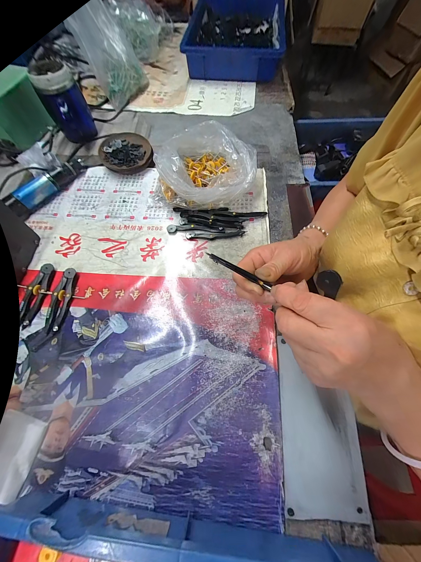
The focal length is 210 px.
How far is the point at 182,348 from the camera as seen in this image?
32.0 cm

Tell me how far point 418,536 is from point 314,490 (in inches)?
10.40

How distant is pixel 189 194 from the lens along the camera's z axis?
0.369 metres

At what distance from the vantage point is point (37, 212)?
1.412 ft

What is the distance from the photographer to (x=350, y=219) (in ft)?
0.768

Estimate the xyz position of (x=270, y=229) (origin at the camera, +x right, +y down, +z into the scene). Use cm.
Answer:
(11.6, -10.1, 39.8)

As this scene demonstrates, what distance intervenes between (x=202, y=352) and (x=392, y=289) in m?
0.244

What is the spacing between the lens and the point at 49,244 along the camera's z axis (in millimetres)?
401

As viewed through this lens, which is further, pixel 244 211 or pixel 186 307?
pixel 244 211

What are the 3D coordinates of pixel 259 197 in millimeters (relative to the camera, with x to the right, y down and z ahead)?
(103, -174, 429)

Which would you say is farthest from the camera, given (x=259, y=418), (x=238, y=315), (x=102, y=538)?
(x=238, y=315)

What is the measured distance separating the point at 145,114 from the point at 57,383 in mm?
662

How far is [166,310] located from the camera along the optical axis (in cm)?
34.5

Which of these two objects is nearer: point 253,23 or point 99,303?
point 99,303

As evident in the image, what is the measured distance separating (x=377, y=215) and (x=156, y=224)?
0.351 m

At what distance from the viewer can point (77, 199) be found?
443mm

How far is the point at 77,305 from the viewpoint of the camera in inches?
13.83

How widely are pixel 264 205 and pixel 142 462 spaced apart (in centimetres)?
46.1

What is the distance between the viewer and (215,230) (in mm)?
399

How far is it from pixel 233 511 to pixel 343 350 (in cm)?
25.3

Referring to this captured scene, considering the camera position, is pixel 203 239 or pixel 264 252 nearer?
pixel 264 252

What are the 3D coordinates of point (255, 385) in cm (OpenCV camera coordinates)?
(6.4, 15.0, 29.5)

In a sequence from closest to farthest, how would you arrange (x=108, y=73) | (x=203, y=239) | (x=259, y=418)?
1. (x=259, y=418)
2. (x=203, y=239)
3. (x=108, y=73)
